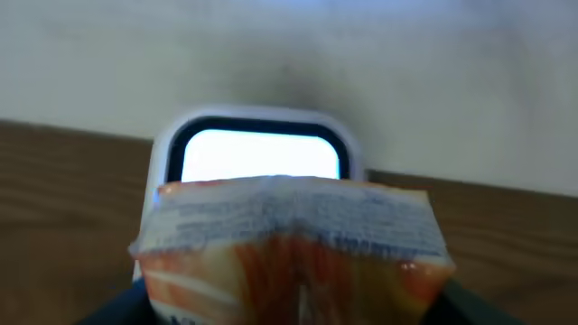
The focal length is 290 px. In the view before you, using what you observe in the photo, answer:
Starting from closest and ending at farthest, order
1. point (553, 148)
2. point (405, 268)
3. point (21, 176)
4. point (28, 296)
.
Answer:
point (405, 268) < point (28, 296) < point (21, 176) < point (553, 148)

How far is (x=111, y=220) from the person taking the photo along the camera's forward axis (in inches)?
7.11

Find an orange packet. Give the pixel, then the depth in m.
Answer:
(293, 244), 0.060 m

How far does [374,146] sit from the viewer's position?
0.733ft

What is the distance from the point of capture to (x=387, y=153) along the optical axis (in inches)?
8.81

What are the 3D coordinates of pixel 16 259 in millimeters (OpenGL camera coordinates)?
(-151, -55, -163)

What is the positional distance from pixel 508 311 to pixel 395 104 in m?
0.151

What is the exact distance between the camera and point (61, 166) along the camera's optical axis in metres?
0.197

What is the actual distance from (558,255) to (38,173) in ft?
1.183

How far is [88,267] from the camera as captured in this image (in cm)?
16.4

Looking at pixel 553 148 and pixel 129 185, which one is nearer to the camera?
pixel 129 185

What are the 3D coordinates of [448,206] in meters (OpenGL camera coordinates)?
(0.120, -0.033, -0.215)

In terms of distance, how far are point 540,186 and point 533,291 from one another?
0.282 feet

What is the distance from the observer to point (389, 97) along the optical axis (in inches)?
8.61

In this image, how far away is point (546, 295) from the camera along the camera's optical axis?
0.610 ft

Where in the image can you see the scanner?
(257, 149)

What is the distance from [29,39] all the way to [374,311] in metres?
0.292

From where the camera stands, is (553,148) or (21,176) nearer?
(21,176)

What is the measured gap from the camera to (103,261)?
0.167 meters
